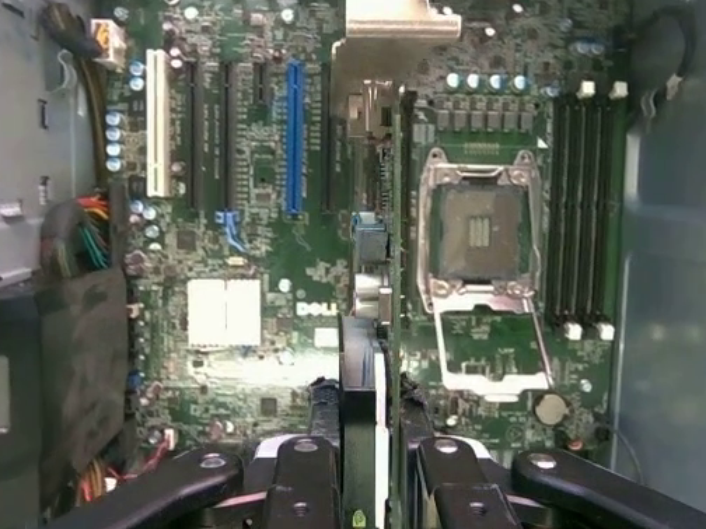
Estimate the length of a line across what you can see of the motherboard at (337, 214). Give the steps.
Physical size ≈ 30.2 cm
Endpoints: (131, 219), (618, 209)
Size in the image = sqrt((618 - 131)^2 + (219 - 209)^2) = 487 px
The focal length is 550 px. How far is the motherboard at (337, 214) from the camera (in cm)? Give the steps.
Depth = focal length * physical size / size in the image = 550 * 30.2 / 487 = 34.1 cm
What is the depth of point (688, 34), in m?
0.284
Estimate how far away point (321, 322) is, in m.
0.348
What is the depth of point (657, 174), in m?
0.318
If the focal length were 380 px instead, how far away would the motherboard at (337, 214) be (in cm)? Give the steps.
Depth = focal length * physical size / size in the image = 380 * 30.2 / 487 = 23.6 cm
